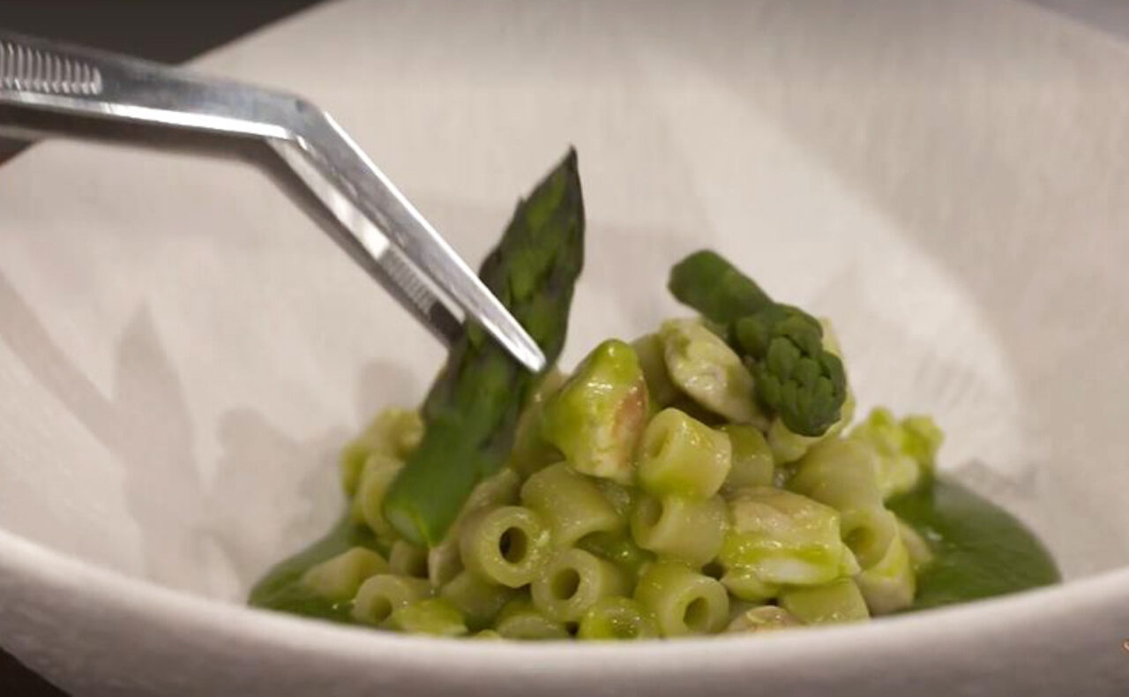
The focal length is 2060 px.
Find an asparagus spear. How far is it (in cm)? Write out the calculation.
Position in the image: (486, 367)
Edges: (414, 540), (573, 150)
Span in pixels = √((573 − 414)² + (540 − 150)²) = 421 px
Real span ≈ 5.7 cm
Depth = focal length × real span / span in pixels = 2060 × 5.7 / 421 = 27.9 cm
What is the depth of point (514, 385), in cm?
28.0
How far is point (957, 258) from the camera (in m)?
0.351
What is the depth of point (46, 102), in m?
0.253
